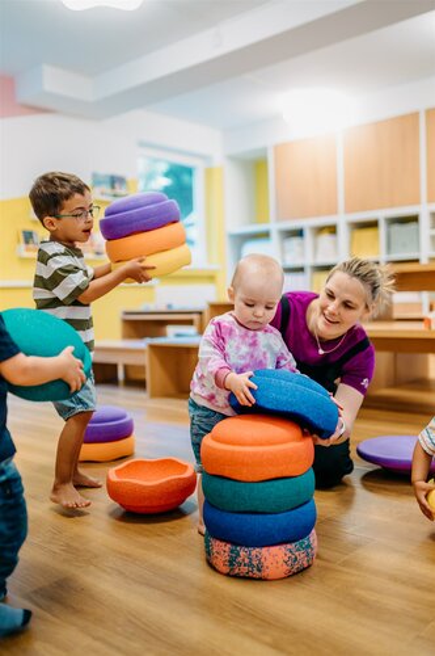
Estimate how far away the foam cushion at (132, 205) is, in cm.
203.5
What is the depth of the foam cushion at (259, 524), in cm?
137.6
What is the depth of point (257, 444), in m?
1.380
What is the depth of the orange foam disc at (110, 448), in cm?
250.4
